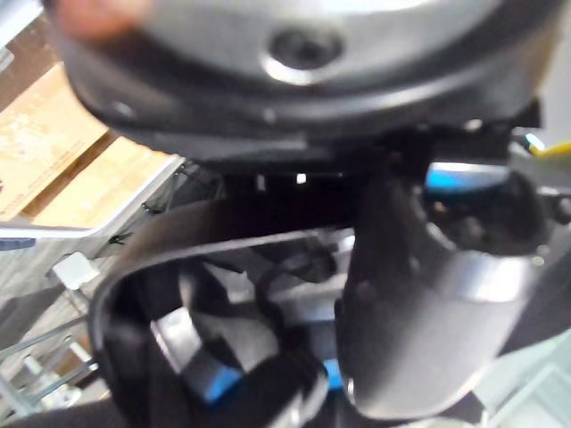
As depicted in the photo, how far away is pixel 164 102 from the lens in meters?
0.05

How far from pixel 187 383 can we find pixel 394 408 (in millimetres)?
71

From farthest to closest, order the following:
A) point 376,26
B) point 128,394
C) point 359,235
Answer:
1. point 128,394
2. point 359,235
3. point 376,26

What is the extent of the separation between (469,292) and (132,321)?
0.10 metres

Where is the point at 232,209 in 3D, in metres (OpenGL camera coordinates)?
(-0.019, 0.006, -0.079)

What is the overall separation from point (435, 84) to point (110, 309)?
0.10 meters

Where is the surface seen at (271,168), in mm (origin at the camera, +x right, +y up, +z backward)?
(-6, 14, -61)

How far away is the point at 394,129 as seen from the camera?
0.166 ft

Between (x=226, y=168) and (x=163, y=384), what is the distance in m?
0.08

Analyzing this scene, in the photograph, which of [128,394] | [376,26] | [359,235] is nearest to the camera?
[376,26]

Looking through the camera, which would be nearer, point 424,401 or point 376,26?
point 376,26

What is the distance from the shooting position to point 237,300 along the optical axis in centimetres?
11.1

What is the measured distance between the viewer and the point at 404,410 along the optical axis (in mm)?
69

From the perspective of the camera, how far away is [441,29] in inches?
1.54

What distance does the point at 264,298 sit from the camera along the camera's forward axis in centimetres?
11.4

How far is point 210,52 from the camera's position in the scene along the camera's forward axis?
4.1 cm

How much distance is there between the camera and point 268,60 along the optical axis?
4.3 cm

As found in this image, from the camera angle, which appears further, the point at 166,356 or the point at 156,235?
the point at 166,356

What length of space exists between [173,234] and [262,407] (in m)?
0.06

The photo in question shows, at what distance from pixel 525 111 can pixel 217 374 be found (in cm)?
12.2

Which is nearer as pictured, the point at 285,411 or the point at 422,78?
the point at 422,78

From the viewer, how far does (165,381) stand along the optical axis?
0.09 m

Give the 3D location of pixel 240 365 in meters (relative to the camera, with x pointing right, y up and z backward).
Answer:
(-0.023, -0.055, -0.109)
